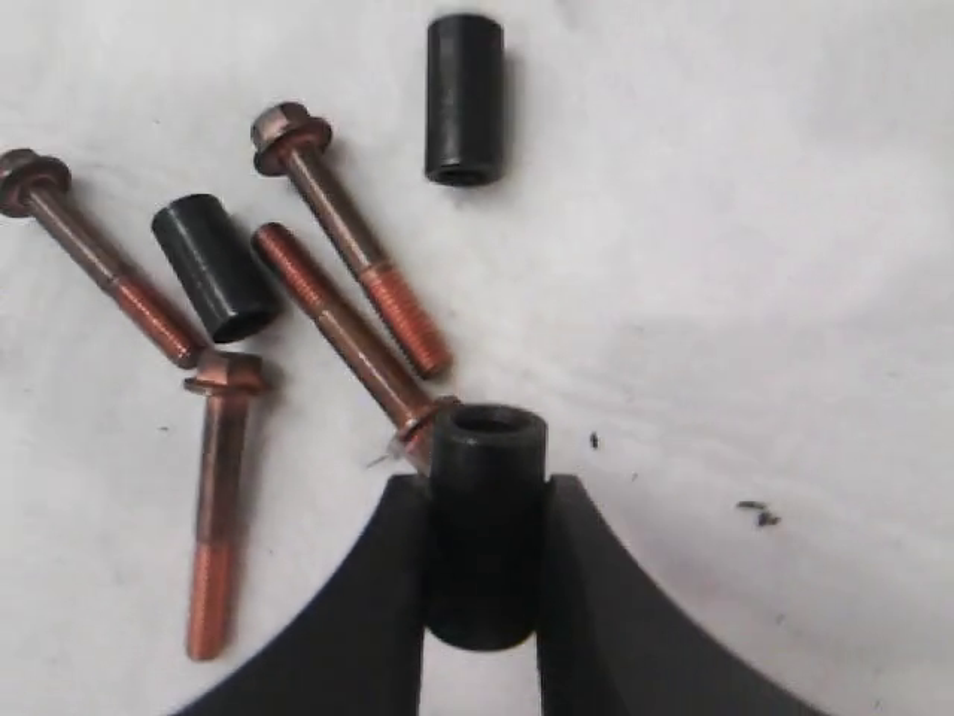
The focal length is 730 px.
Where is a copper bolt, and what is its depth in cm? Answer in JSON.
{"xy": [289, 137], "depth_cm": 19.4}
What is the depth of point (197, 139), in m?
0.212
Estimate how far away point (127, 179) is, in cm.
21.8
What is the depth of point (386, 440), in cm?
19.3
